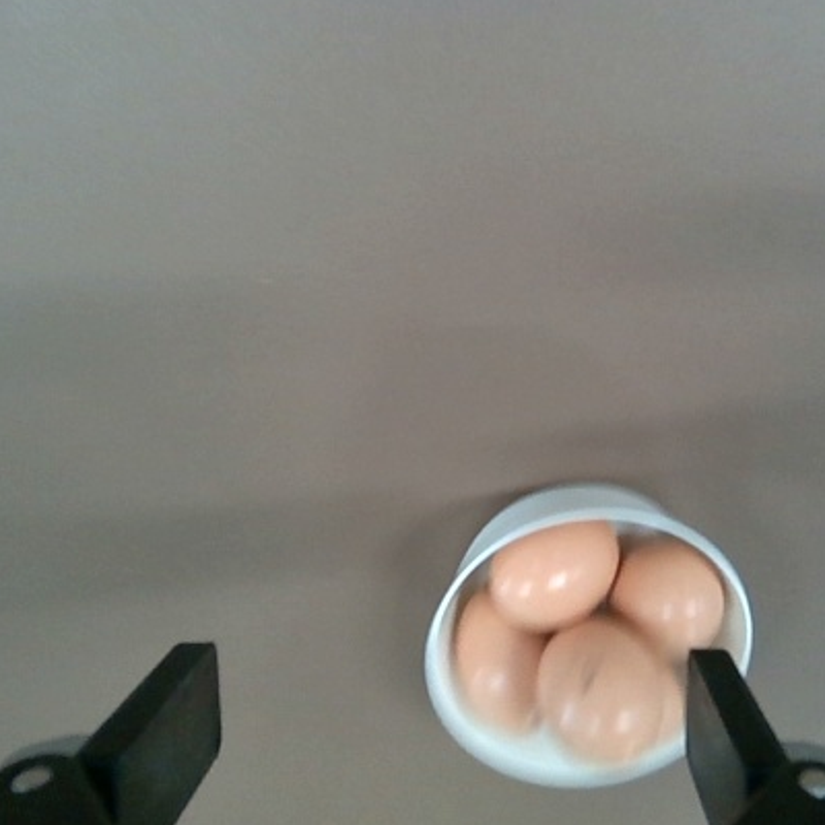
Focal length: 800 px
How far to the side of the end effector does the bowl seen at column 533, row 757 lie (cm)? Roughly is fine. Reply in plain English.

Estimate: 2cm to the right.

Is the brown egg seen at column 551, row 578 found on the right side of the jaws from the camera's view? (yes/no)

yes

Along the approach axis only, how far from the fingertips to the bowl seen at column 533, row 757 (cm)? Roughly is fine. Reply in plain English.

Still 12cm.

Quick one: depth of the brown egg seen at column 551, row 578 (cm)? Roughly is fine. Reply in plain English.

About 28cm from the camera.

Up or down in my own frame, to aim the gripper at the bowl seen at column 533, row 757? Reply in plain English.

It's down in the gripper's frame.

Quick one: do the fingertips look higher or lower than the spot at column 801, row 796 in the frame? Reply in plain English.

The fingertips are higher in the frame.

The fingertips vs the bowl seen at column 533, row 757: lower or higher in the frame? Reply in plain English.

The fingertips are higher in the frame.

